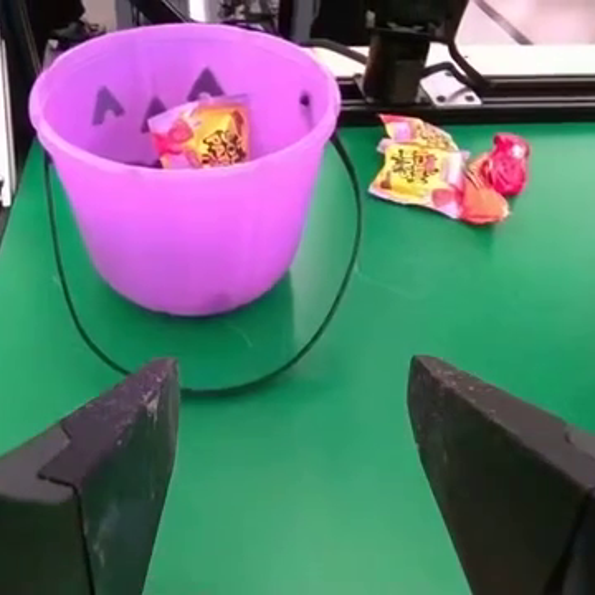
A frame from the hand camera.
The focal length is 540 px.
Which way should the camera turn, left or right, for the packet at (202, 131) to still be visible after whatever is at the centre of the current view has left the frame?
left
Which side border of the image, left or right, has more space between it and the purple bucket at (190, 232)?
right
